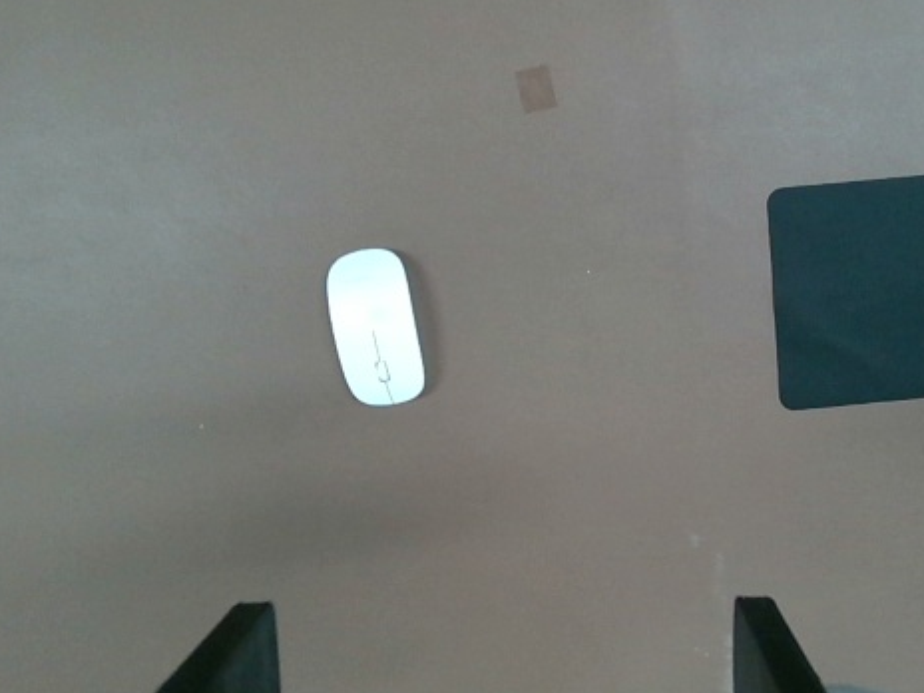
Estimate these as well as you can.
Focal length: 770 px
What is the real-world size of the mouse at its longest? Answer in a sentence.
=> I'd put the mouse at 4.5in.
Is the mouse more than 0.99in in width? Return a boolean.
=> True
